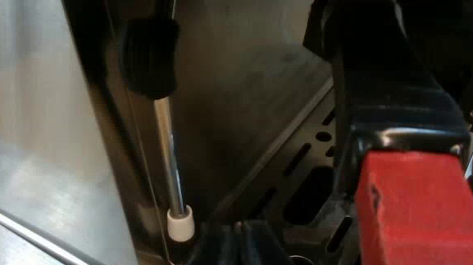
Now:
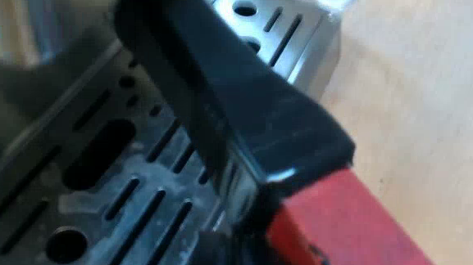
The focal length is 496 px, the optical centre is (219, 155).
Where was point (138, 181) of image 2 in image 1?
[351, 220]
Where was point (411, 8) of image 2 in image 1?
out of view
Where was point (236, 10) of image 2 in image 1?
hidden
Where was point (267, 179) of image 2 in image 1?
moved
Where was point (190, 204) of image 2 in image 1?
hidden
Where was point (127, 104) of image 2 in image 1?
[327, 154]
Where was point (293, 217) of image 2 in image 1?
moved
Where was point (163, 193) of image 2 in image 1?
hidden
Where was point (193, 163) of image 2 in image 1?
hidden
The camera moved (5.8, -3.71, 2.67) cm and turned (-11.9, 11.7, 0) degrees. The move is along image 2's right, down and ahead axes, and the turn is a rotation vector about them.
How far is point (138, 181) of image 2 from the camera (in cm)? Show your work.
Same point in image 1: (351, 220)
Lens distortion: small
Without the rotation = (351, 220) rotated by (11.9, -11.7, 0) degrees = (246, 116)
Disparity in x = 246 - 138 = 108 px
Pixels from centre = 246 - 219 = 27 px
Depth = (focal length · move right - pixels from centre · move ahead) / disparity = (496 · 5.8 - 27 · 2.67) / 108 = (2876.8 - 72.09) / 108 = 2804.71 / 108 = 26.0 cm
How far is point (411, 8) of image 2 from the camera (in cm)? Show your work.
Same point in image 1: out of view, so can't triangulate
Depth by eye ≈ 50.7 cm
